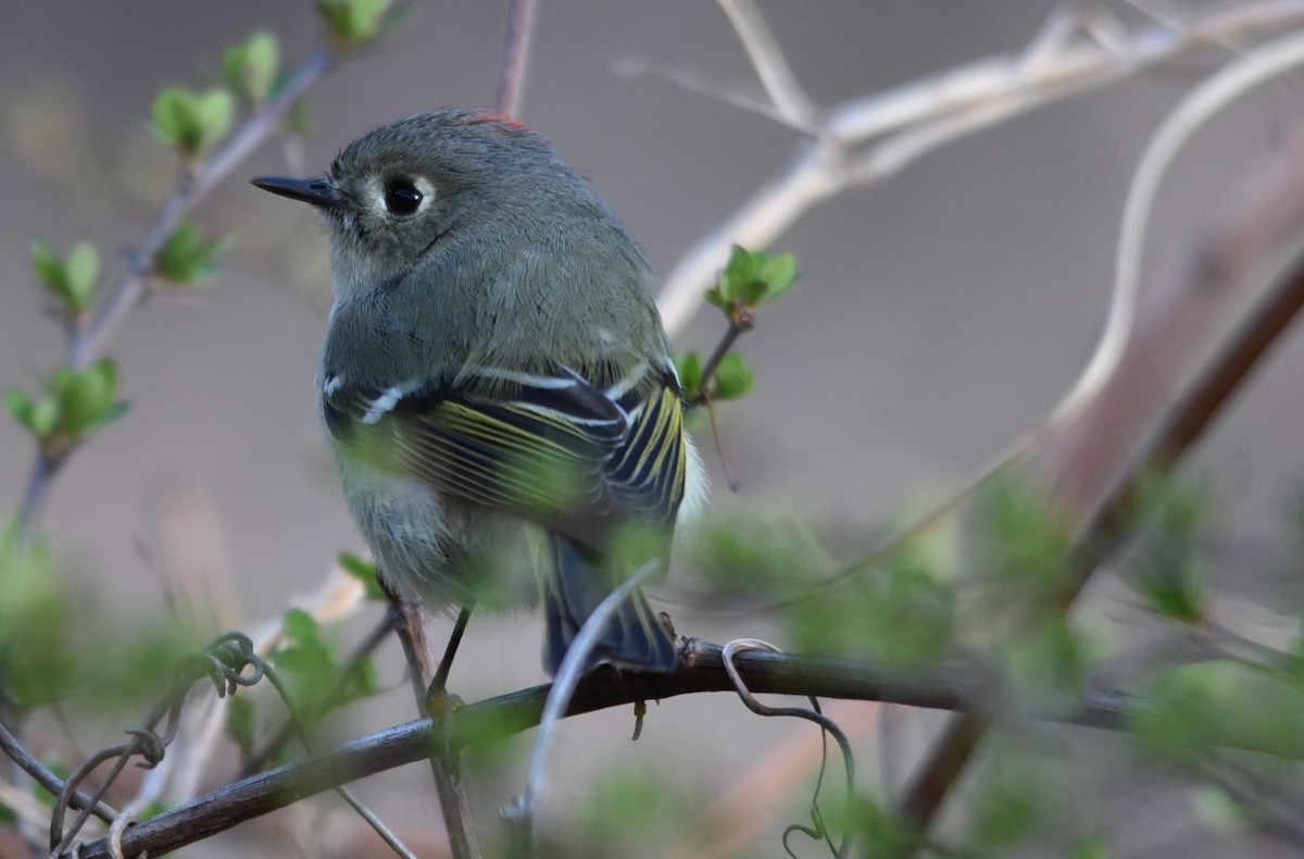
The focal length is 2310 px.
Query: Now find how far the bird at (x=500, y=380) is from the curled tendril at (x=154, y=742). Report lengths in cm. A rough figure will do.
Result: around 9 cm
Query: Estimate the bird at (x=500, y=380)'s real width, not how big it looks in the image. Report lengths in cm. A rough figure will do.
Result: around 5 cm
Query: The curled tendril at (x=154, y=742) is how far from the camera? Report lengths in cm. A rough figure will do.
Result: around 24 cm
